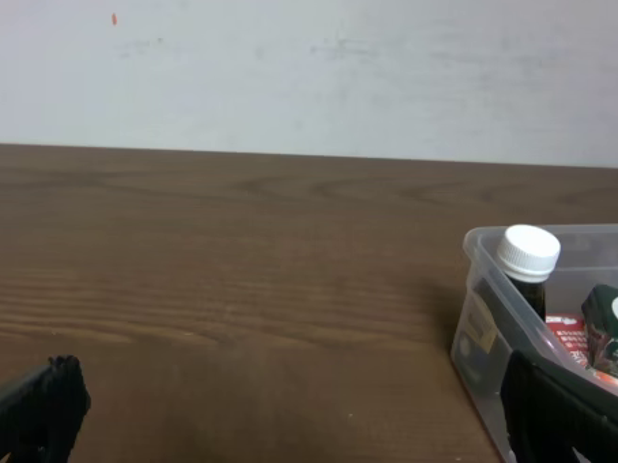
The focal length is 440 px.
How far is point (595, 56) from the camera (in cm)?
55.6
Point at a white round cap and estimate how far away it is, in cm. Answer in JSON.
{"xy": [530, 247], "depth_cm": 24.2}
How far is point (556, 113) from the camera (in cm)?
59.5
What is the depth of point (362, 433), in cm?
26.6
